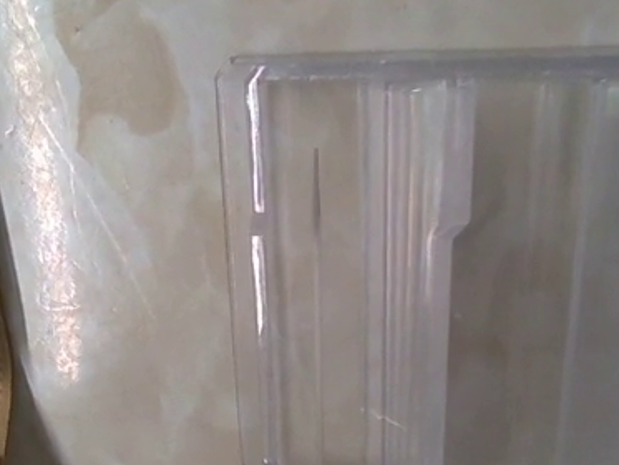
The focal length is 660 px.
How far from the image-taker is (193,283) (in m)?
0.164

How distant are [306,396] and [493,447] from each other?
0.050 m

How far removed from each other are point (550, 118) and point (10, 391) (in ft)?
0.504

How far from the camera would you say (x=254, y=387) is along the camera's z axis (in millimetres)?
168

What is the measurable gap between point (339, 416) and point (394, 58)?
8.8 centimetres

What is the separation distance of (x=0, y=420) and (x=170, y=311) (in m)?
0.057

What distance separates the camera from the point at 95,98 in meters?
0.156

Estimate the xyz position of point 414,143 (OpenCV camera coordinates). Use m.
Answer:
(0.023, -0.020, 0.148)

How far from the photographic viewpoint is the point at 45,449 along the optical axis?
182 mm

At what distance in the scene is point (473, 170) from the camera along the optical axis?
14.7 cm

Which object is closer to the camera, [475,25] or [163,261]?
[475,25]

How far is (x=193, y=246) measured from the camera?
16.1 cm

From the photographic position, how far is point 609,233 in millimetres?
146

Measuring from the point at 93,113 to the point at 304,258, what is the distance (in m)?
0.060

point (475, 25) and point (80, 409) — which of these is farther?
point (80, 409)

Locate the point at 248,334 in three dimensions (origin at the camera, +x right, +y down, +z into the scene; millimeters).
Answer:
(-15, 26, 164)

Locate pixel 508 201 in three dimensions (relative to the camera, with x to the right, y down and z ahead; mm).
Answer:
(45, -7, 147)

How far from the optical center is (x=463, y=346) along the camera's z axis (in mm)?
156

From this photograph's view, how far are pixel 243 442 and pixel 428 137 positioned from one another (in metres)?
0.093

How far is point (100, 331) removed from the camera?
17.1 centimetres

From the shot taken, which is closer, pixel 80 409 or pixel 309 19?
pixel 309 19
